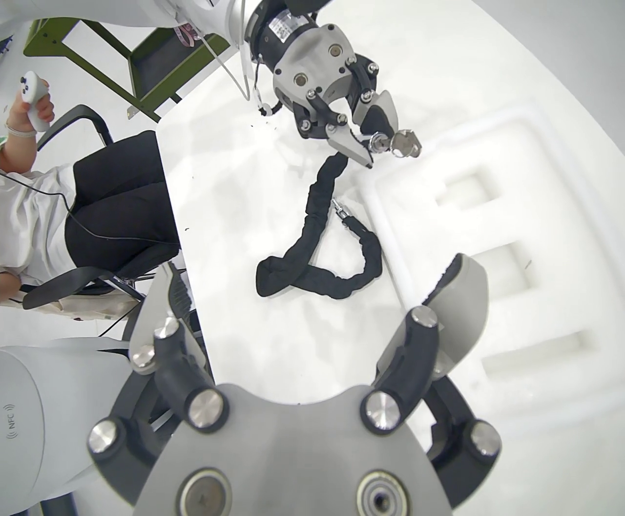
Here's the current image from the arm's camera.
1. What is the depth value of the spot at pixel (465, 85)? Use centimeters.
about 29 cm
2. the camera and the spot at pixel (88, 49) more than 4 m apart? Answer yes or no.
no
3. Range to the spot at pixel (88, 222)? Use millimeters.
about 559 mm
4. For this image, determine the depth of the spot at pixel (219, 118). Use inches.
about 18 in
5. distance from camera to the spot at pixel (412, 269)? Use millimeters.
about 253 mm
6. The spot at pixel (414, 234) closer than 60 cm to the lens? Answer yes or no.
yes
